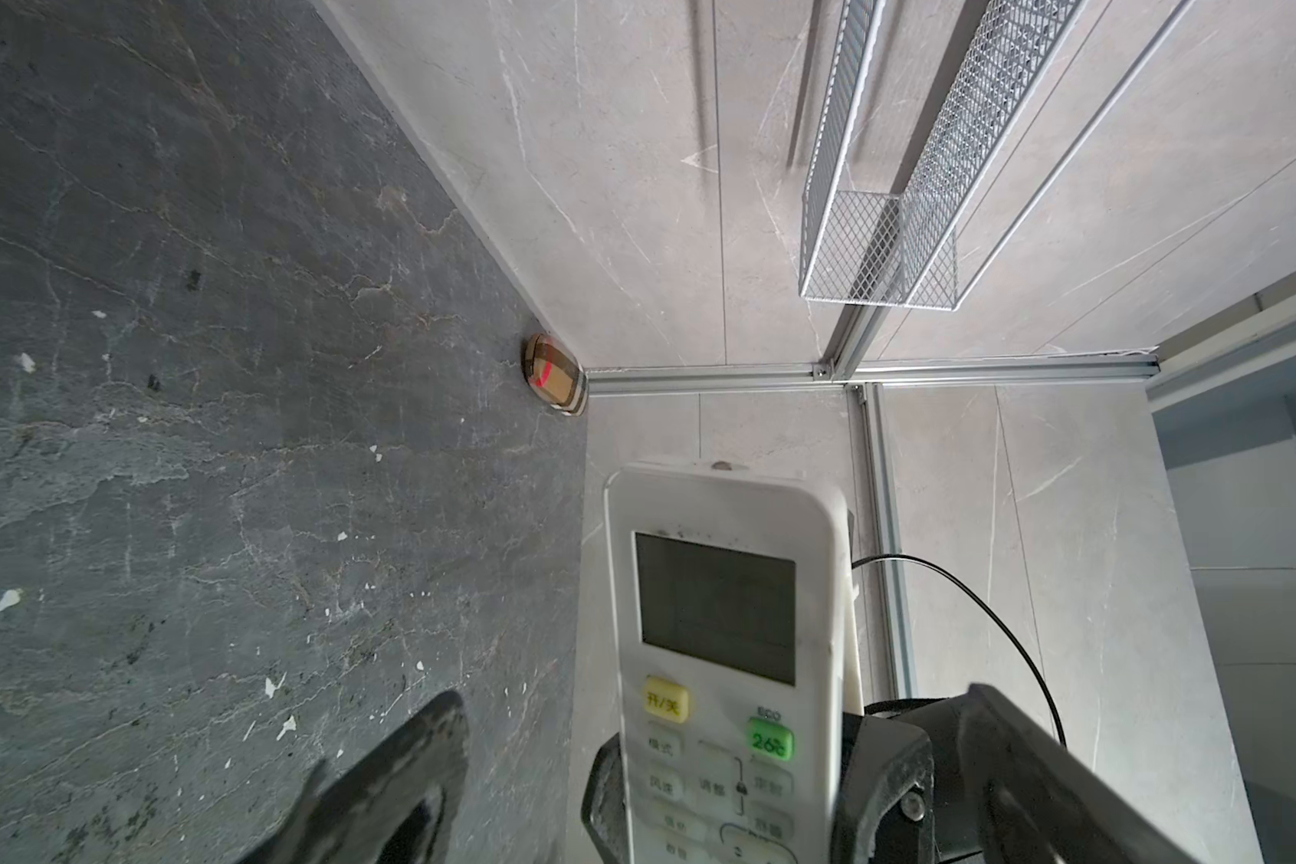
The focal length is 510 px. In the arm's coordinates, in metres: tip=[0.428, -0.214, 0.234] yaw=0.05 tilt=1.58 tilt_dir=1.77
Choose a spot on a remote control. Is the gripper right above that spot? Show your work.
Remote control: pixel (723, 631)
Going straight down, the gripper lands: left of the image
Error right in the image ≈ -0.004 m
Error up in the image ≈ 0.019 m
Image right, in the arm's axes = (cos(yaw), sin(yaw)) = (cos(0.05), sin(0.05)) = (0.999, 0.050)
Image up, in the arm's axes = (-sin(yaw), cos(yaw)) = (-0.050, 0.999)
Move = error right · image right + error up · image up = -0.004 · (0.999, 0.050) + 0.019 · (-0.050, 0.999) = (-0.005, 0.019) m
Goal = tip + move = (0.428, -0.214) + (-0.005, 0.019) = (0.423, -0.195) m
Distance to move = √((-0.005)² + 0.019²) = 0.01965 m
Lined up (within 0.02 m)? 0.01965 < 0.02, so yes
